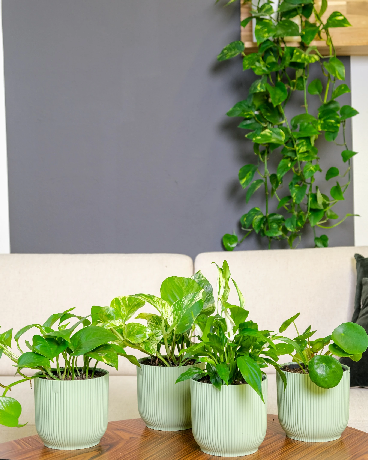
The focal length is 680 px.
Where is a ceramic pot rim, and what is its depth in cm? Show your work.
Pixel: (231, 386)
Edges: (190, 379), (268, 379)
Size in pixels = 268 - 190 = 78 px
True size ~ 14.6 cm
Distance from the camera = focal length * true size / size in pixels = 680 * 14.6 / 78 = 127.3 cm
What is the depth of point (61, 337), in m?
1.251
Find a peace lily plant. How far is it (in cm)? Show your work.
Pixel: (231, 375)
Edges: (227, 263), (228, 455)
Size in pixels = sqrt((228 - 227)**2 + (455 - 263)**2) = 192 px
True size ~ 35.2 cm
Distance from the camera = focal length * true size / size in pixels = 680 * 35.2 / 192 = 124.7 cm
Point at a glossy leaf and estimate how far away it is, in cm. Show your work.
Pixel: (250, 373)
Edges: (241, 356), (264, 401)
Size in pixels = sqrt((264 - 241)**2 + (401 - 356)**2) = 51 px
True size ~ 8.8 cm
Distance from the camera = focal length * true size / size in pixels = 680 * 8.8 / 51 = 117.3 cm
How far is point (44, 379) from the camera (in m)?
1.282
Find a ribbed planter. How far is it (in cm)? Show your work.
Pixel: (71, 411)
Edges: (36, 429), (107, 393)
Size in pixels = sqrt((107 - 36)**2 + (429 - 393)**2) = 80 px
True size ~ 15.1 cm
Distance from the camera = focal length * true size / size in pixels = 680 * 15.1 / 80 = 128.3 cm
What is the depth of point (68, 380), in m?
1.313
